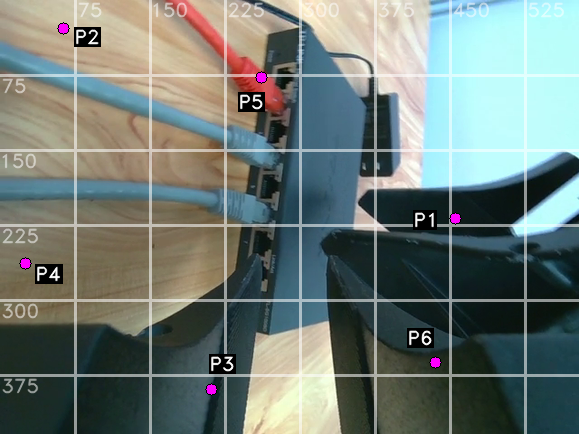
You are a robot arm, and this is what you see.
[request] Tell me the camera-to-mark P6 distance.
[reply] about 4.4 cm
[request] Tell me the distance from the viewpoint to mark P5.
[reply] about 16.3 cm
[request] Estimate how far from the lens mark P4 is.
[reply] about 9.8 cm
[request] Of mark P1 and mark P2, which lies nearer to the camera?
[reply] mark P2
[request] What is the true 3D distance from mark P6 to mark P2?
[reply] about 12.8 cm
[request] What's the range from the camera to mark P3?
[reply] about 6.4 cm
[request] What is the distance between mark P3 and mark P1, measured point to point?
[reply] about 19.3 cm
